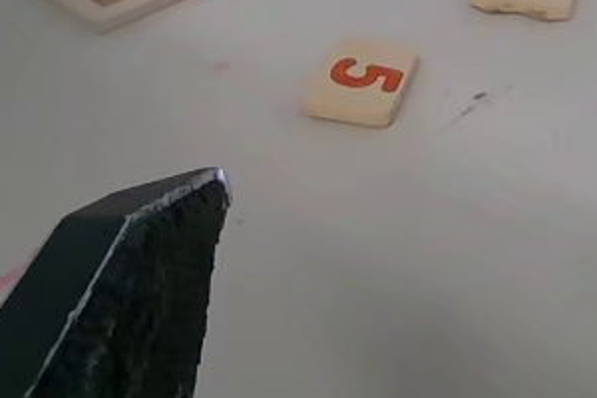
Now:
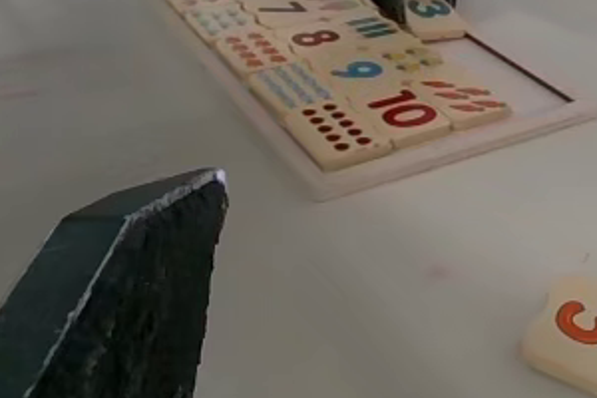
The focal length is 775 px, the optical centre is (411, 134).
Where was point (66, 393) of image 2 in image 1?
on the gripper
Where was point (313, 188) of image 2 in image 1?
[94, 21]
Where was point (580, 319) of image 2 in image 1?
[352, 70]
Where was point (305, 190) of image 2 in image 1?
[87, 24]
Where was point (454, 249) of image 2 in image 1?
[236, 44]
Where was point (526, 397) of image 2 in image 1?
[310, 139]
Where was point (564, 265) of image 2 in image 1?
[339, 37]
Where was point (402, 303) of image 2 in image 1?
[191, 94]
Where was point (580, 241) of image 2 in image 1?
[352, 16]
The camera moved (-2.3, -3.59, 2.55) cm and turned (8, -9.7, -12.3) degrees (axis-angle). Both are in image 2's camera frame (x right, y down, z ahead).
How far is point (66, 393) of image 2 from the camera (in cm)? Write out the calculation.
Match in image 1: it moves with the camera, so can't triangulate
Depth ≈ 6.1 cm
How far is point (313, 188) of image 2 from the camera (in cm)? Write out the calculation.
Match in image 1: (94, 21)
Lens distortion: small
Without the rotation = (94, 21) rotated by (-8, 9.7, 12.3) degrees = (259, 85)
Parallax in y = 85 - 188 = -103 px
Pixels from centre = 85 - 134 = -49 px
Depth = (focal length * move down - pixels from centre * move ahead) / parallax = (775 * (-3.59) - (-49) * 2.55) / (-103) = (-2782.25 - (-124.95)) / (-103) = -2657.3 / (-103) = 25.8 cm
